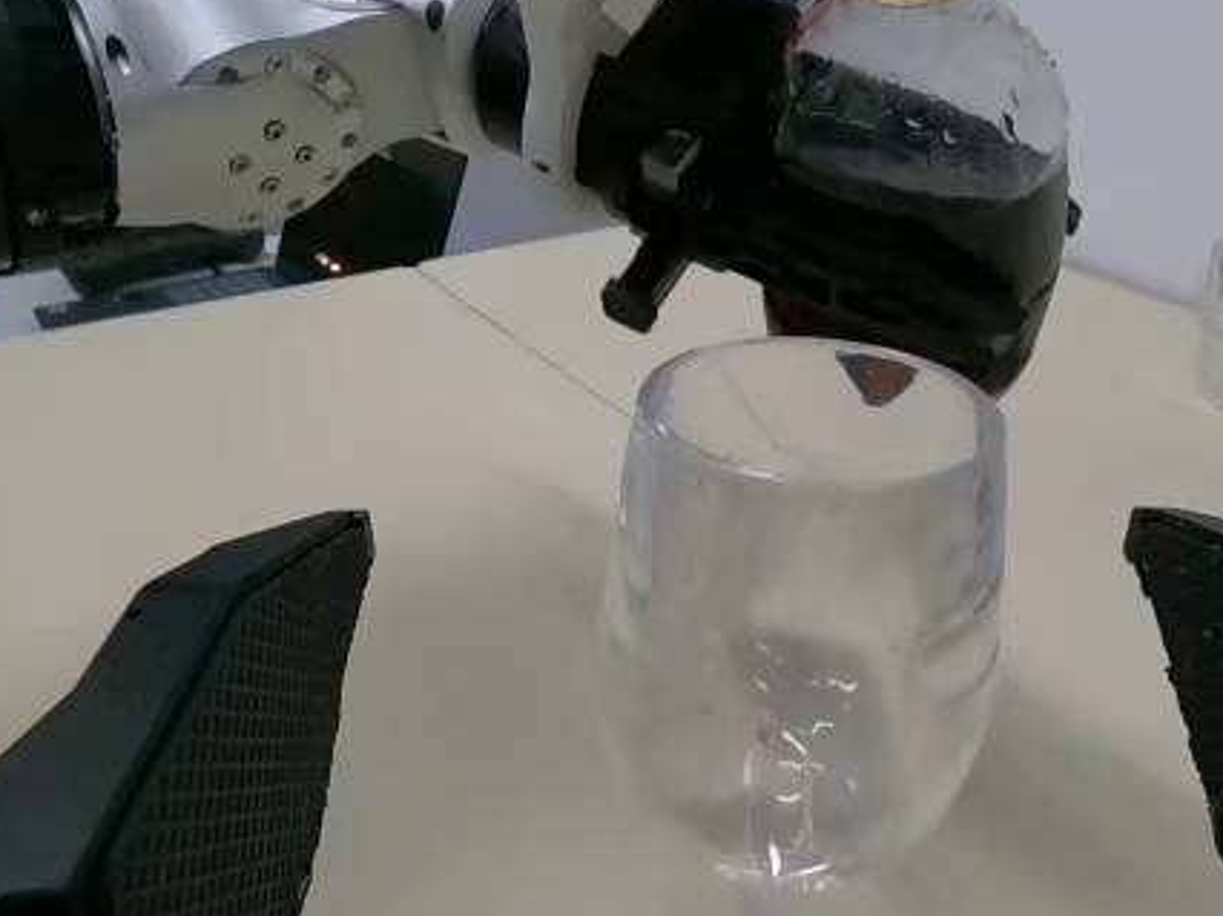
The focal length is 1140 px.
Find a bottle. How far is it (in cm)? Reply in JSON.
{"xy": [922, 93], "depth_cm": 21.3}
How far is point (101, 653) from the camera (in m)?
0.070
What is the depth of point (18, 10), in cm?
24.5
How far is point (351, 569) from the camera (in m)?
0.097
